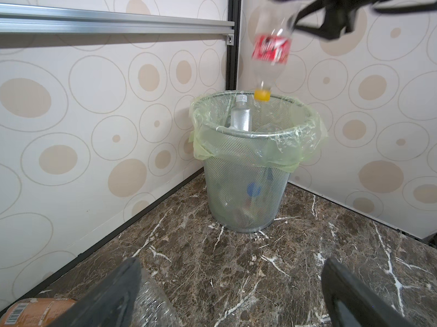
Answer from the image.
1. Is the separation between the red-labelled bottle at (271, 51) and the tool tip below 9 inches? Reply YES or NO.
NO
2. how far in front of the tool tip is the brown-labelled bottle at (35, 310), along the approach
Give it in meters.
The brown-labelled bottle at (35, 310) lies ahead of the gripper tips, along the gripper axis, by 0.104 meters.
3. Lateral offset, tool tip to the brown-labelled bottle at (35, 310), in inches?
Centering the tool tip on the brown-labelled bottle at (35, 310) calls for a sideways translation of 12.1 inches to the left.
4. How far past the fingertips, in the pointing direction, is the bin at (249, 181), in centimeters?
The fingertips would draw level with the bin at (249, 181) after a forward move of 26.8 centimeters.
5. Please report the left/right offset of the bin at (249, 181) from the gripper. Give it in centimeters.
The horizontal offset in the image from the tool tip to the bin at (249, 181) is 4.2 centimeters to the right.
